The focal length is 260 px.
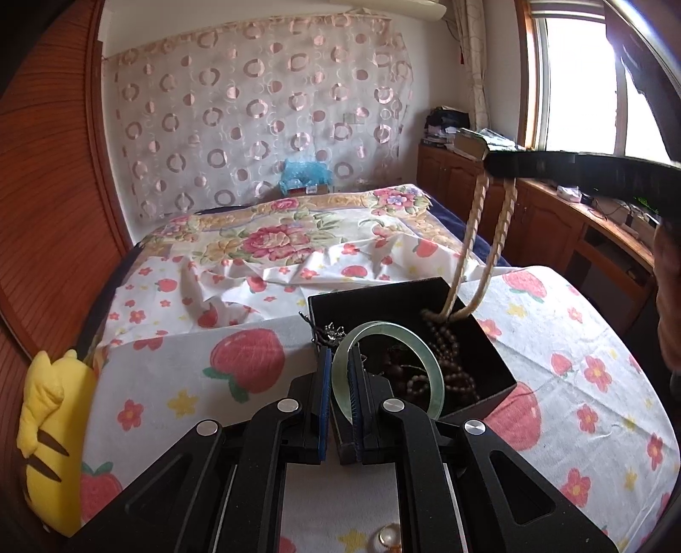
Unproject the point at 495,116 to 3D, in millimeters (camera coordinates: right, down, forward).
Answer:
(1210, -1350, 1442)

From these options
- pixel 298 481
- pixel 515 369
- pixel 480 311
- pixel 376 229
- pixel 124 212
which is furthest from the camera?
pixel 124 212

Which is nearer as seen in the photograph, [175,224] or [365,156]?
[175,224]

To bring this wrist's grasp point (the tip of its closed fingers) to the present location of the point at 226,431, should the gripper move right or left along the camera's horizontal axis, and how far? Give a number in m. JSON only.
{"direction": "left", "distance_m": 0.036}

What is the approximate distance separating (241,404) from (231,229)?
3.463ft

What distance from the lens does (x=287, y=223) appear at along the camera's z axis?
1.116 metres

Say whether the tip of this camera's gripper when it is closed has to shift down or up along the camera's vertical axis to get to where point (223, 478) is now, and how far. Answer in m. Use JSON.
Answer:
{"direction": "down", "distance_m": 0.020}

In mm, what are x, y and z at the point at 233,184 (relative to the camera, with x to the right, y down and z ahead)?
(-804, -790, 1756)

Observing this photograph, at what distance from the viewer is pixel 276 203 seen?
125.9cm

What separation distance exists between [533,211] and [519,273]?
1137 millimetres

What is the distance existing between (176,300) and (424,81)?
228.8 cm

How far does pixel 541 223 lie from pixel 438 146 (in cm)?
111.4

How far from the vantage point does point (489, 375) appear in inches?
6.77

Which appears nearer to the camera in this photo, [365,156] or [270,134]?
[270,134]

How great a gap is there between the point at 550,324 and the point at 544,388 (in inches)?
4.25

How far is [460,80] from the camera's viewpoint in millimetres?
1501

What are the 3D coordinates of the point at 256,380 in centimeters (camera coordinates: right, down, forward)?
(-7.6, 8.3, 21.8)

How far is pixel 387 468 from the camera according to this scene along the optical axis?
157 mm

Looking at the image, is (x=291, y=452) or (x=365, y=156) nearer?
(x=291, y=452)

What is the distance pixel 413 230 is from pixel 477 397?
0.962 m

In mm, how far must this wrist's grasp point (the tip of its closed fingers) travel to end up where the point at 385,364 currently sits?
90

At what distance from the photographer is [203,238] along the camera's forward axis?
1.024 metres

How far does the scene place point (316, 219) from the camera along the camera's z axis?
1138mm

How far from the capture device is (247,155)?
1.654m

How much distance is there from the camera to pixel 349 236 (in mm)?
1011

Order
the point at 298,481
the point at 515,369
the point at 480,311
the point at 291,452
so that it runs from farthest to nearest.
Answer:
the point at 480,311 > the point at 515,369 > the point at 298,481 > the point at 291,452

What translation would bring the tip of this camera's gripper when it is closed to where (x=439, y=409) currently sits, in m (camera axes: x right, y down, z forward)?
(0.057, 0.035, 0.001)
